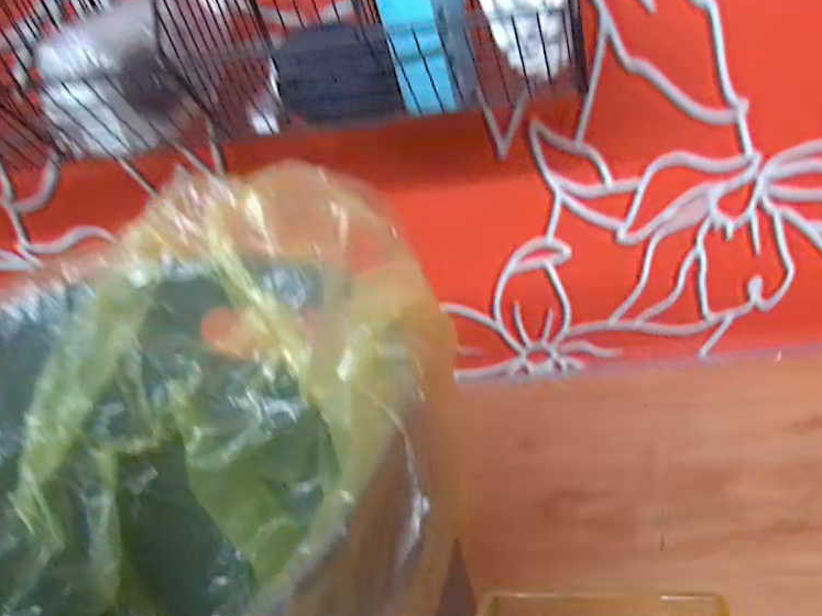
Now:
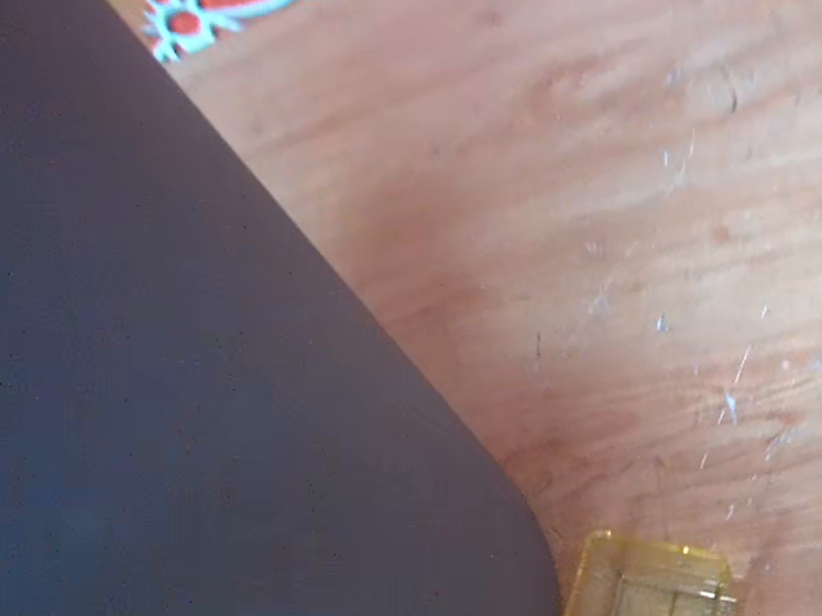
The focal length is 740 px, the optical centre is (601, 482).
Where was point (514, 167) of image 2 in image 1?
[528, 544]
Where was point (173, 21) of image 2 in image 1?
hidden
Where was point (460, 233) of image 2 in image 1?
[489, 576]
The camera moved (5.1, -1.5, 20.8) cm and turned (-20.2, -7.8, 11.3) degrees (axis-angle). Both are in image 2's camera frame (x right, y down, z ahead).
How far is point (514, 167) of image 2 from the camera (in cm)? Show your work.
In image 1: (528, 544)
Lens distortion: small, but non-square pixels can throw off triangulation
Depth by eye: about 34.3 cm
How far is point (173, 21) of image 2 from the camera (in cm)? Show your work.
In image 1: hidden, so can't triangulate
Depth by eye: about 49.2 cm
